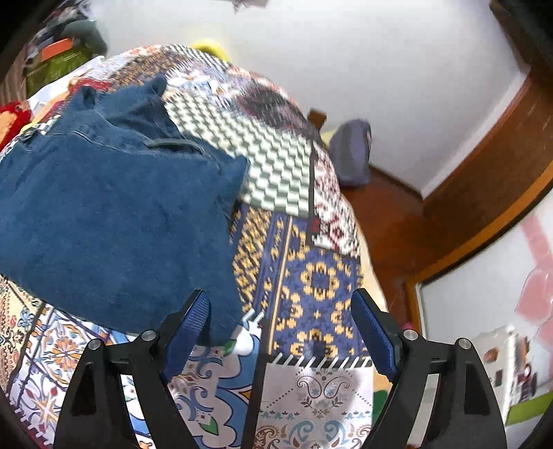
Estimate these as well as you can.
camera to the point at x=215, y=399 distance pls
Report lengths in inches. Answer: 5.0 in
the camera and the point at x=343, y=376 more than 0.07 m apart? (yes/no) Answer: Yes
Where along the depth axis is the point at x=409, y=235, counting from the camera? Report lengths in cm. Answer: 137.2 cm
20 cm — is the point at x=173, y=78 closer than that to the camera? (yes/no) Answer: No
